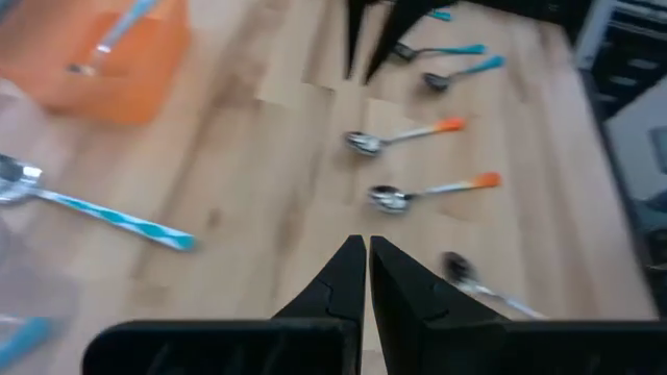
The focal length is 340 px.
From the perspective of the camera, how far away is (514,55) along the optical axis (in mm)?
515

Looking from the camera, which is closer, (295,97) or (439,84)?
(295,97)

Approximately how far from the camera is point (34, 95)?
1.020ft

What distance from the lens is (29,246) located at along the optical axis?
271 mm

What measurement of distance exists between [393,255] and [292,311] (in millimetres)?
37

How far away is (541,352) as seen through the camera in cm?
3.6

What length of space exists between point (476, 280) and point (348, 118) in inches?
8.70

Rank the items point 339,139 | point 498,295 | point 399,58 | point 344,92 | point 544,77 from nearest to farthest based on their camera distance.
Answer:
1. point 498,295
2. point 339,139
3. point 344,92
4. point 399,58
5. point 544,77

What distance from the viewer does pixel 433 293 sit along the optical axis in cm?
6.8

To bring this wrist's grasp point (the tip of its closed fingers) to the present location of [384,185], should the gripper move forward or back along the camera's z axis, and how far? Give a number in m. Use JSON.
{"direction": "forward", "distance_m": 0.232}

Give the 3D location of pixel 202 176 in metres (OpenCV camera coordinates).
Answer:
(-0.130, -0.014, 0.327)

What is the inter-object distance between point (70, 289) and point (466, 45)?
557 millimetres

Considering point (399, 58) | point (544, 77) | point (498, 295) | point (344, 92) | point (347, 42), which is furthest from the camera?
point (544, 77)

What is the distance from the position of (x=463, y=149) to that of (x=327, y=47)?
22.2 cm

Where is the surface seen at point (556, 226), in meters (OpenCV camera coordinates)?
(0.242, 0.040, 0.369)

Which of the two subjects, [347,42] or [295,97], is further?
[295,97]

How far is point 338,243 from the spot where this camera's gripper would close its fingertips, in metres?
0.210

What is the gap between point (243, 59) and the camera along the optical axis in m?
0.414

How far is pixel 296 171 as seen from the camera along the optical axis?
34.8cm

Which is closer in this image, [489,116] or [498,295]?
[498,295]

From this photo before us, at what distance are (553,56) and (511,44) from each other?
73 mm

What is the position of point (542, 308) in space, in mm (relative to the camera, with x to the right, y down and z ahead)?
(196, 112, 318)

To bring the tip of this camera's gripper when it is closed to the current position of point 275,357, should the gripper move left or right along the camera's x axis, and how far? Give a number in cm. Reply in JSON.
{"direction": "left", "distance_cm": 1.7}

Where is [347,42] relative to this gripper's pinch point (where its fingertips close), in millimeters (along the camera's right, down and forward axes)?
(-3, -116, 111)

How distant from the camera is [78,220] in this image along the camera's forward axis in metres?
0.287

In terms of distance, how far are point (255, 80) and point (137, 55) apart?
5.49 inches

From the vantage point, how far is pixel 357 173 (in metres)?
0.360
